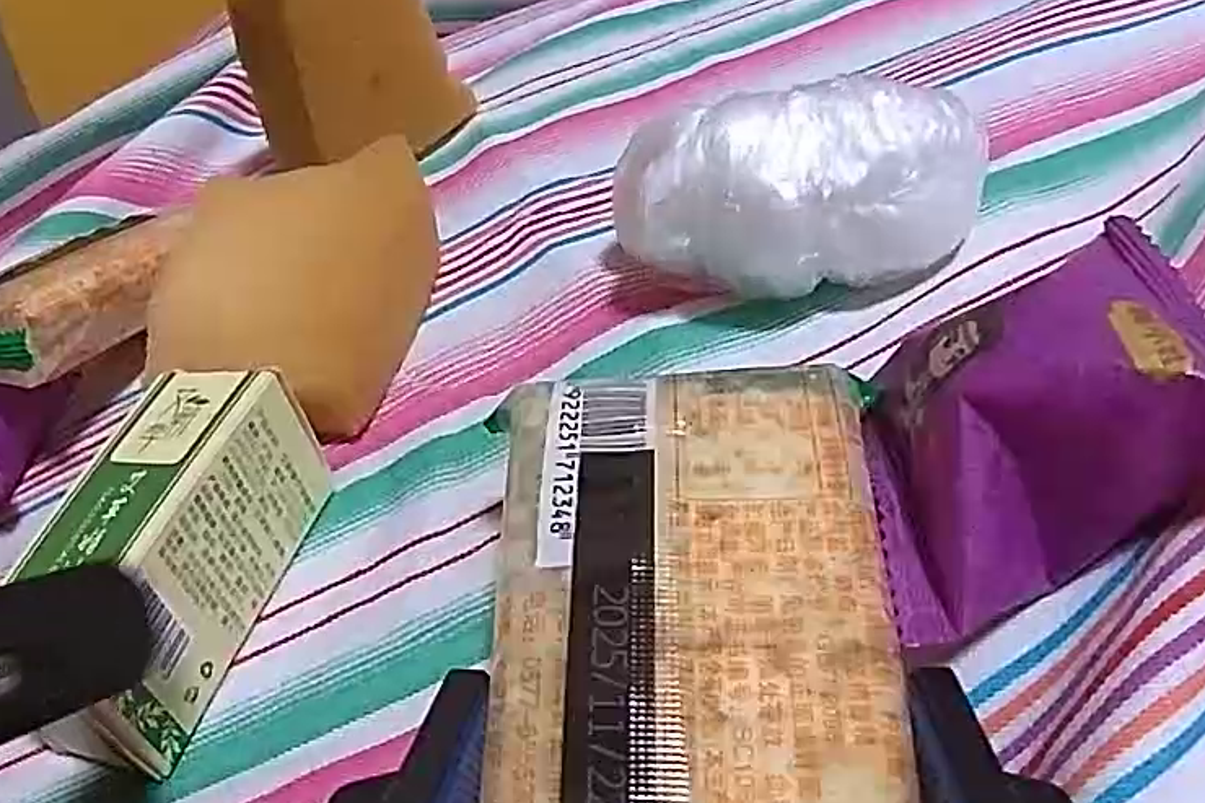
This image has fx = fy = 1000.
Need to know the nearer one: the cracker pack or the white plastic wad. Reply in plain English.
The cracker pack sits closer.
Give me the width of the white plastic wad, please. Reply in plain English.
Somewhere near 4.1 centimeters.
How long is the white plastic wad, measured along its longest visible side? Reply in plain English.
Somewhere around 7.3 centimeters.
